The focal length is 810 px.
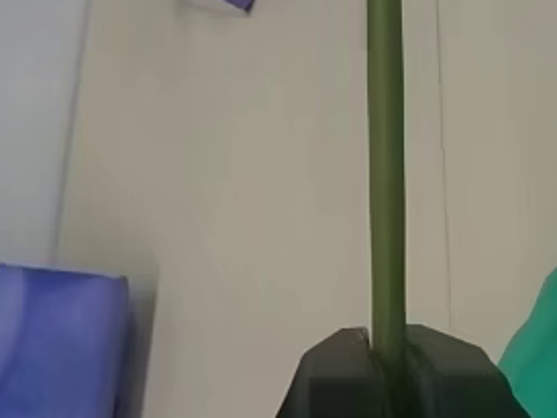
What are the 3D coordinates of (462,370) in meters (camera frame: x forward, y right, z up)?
(0.078, 0.018, -0.016)

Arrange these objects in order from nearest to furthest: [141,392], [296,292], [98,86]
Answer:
[296,292]
[141,392]
[98,86]

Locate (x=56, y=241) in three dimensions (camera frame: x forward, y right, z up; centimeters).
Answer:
(60.0, -16.3, -2.5)

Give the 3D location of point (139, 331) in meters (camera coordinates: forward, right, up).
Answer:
(0.443, -0.076, -0.068)

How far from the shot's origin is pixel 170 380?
0.400 metres

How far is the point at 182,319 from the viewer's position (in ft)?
1.334

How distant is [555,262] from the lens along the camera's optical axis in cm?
22.3

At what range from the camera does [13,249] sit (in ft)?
1.897

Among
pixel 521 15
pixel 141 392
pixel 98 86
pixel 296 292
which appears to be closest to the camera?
pixel 521 15

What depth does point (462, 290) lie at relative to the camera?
9.84 inches

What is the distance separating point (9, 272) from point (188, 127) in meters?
0.128

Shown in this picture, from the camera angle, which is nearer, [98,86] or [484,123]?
[484,123]

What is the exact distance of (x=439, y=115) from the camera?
28.2 centimetres

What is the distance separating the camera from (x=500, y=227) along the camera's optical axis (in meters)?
0.243

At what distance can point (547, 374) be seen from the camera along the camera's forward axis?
178 mm

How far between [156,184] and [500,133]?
26.5 centimetres

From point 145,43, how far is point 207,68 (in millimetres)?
106

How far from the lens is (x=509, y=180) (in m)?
0.246

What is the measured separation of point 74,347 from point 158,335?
0.049 metres

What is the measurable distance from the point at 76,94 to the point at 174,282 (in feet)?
0.916

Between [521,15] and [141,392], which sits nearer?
[521,15]

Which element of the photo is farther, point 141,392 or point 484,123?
point 141,392

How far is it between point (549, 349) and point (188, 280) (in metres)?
0.258
